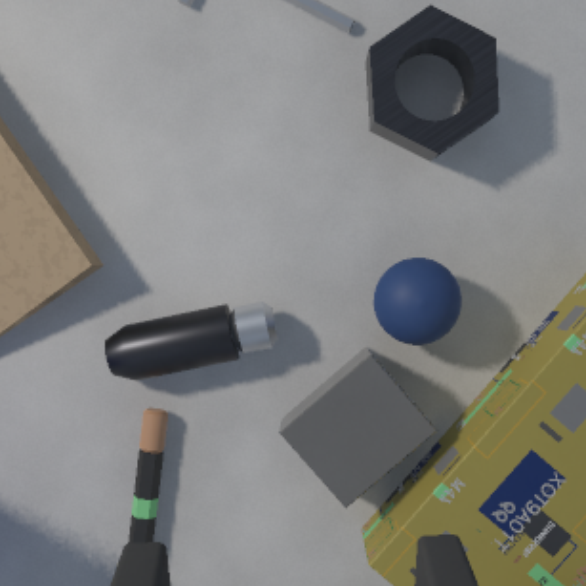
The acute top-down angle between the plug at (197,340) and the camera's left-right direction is 12 deg.
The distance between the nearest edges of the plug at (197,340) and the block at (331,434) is 21 millimeters.
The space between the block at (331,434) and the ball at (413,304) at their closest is 8 millimeters.
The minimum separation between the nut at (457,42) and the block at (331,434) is 65 millimeters.
